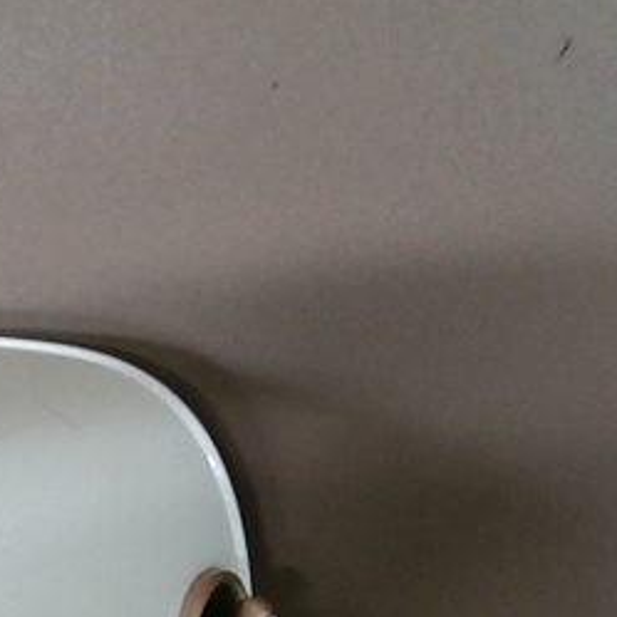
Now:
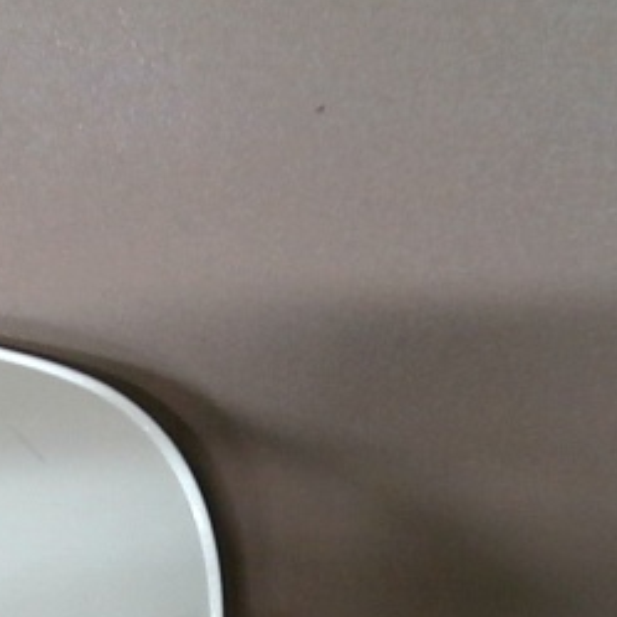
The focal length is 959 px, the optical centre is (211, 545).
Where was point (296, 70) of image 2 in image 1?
[248, 53]
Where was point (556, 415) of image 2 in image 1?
[517, 327]
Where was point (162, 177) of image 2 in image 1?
[138, 164]
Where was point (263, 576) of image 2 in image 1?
[277, 510]
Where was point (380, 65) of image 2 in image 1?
[322, 39]
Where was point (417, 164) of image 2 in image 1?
[367, 123]
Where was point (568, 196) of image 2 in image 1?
[503, 134]
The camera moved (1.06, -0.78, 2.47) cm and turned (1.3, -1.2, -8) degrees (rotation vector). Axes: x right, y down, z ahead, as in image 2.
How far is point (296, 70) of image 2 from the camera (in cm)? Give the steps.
In image 1: (248, 53)
Lens distortion: small
Without the rotation = (248, 53) rotated by (-1.3, 1.2, 8) degrees = (334, 90)
Parallax in x = 334 - 296 = 38 px
Pixels from centre = 334 - 211 = 123 px
Depth = (focal length * move right - pixels from centre * move ahead) / parallax = (959 * 1.06 - 123 * 2.47) / 38 = (1016.54 - 303.81) / 38 = 712.73 / 38 = 18.8 cm
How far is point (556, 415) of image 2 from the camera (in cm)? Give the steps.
In image 1: (517, 327)
Lens distortion: small
Without the rotation = (517, 327) rotated by (-1.3, 1.2, 8) degrees = (564, 394)
Parallax in y = 394 - 415 = -21 px
Pixels from centre = 394 - 545 = -151 px
Depth = (focal length * move down - pixels from centre * move ahead) / parallax = (959 * (-0.78) - (-151) * 2.47) / (-21) = (-748.02 - (-372.97)) / (-21) = -375.05 / (-21) = 17.9 cm
